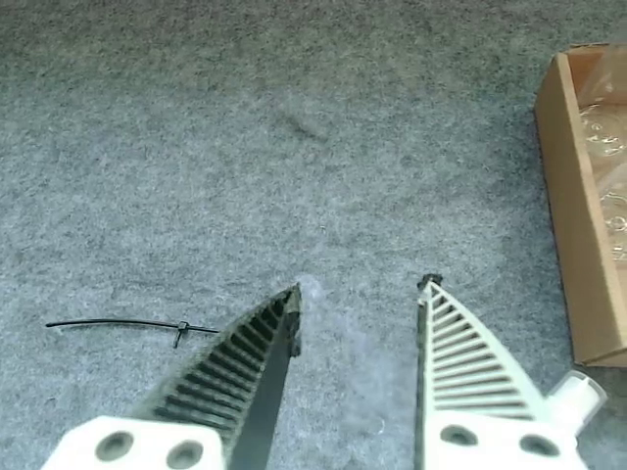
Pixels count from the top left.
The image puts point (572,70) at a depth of 9.1 inches.
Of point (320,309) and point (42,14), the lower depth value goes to point (320,309).
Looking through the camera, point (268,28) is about 12.2 inches away.
